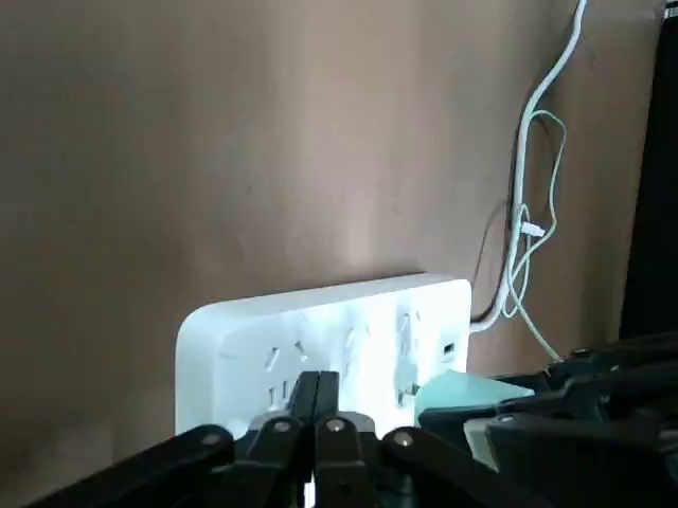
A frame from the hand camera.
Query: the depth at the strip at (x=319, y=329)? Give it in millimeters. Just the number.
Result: 166
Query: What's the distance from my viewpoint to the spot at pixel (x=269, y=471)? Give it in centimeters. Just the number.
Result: 9
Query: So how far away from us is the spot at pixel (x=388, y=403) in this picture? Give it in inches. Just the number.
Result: 8
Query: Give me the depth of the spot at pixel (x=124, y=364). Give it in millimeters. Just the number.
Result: 135
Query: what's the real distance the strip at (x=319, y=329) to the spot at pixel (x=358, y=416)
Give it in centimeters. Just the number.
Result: 4
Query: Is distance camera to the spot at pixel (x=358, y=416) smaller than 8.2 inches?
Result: yes
